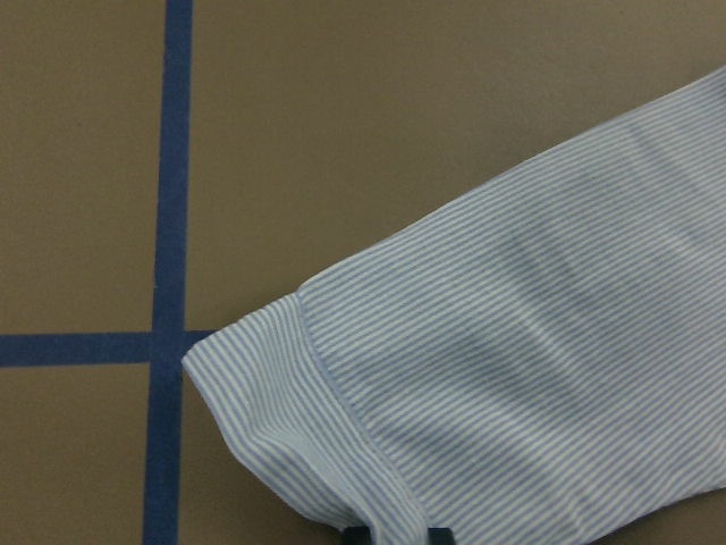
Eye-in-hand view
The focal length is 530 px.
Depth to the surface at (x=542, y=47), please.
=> 9.1 inches.
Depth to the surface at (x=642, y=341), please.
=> 7.7 inches.
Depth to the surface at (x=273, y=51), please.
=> 8.0 inches.
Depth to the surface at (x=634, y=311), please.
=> 7.8 inches.
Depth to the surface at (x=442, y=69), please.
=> 8.5 inches.
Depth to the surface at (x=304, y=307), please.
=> 6.8 inches.
